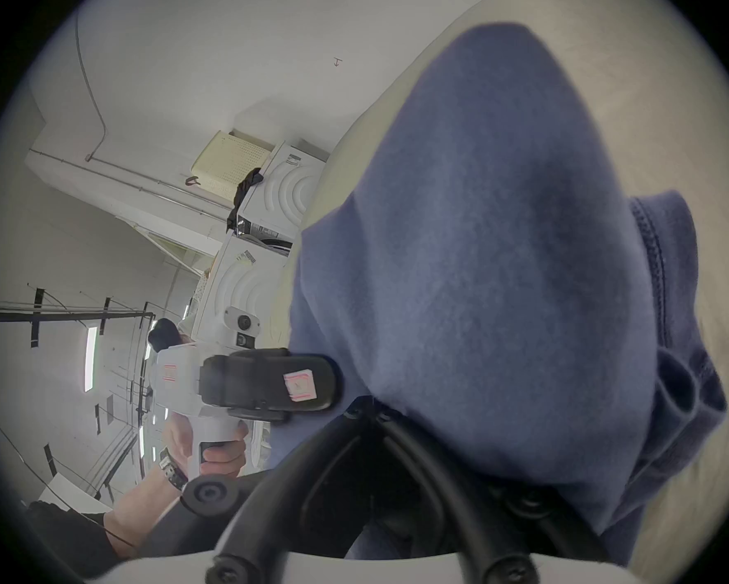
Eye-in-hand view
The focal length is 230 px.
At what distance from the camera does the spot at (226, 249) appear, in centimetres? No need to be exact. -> The spot at (226, 249) sits about 101 centimetres away.
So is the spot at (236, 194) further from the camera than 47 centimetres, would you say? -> Yes.
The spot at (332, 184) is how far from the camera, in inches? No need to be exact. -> That's 25 inches.
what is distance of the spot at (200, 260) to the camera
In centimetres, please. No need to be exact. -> Close to 215 centimetres.
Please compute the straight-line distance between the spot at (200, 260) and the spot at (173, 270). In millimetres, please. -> Estimated: 948 millimetres.
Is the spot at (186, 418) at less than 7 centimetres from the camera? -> No.
